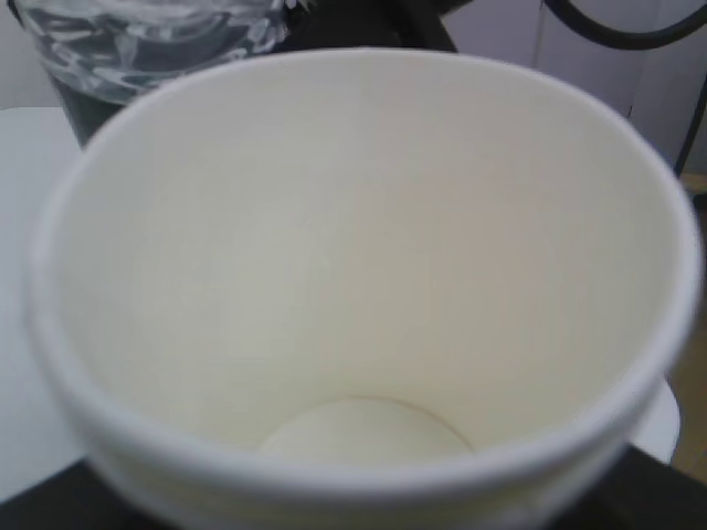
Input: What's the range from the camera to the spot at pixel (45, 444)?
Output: Roughly 23.6 cm from the viewpoint.
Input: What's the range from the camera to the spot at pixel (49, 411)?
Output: Roughly 25.0 cm from the viewpoint.
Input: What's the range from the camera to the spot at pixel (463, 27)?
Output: Roughly 145.5 cm from the viewpoint.
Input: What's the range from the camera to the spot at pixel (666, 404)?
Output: Roughly 24.3 cm from the viewpoint.
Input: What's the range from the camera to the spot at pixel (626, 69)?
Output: Roughly 155.1 cm from the viewpoint.
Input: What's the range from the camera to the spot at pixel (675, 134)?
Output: Roughly 162.1 cm from the viewpoint.
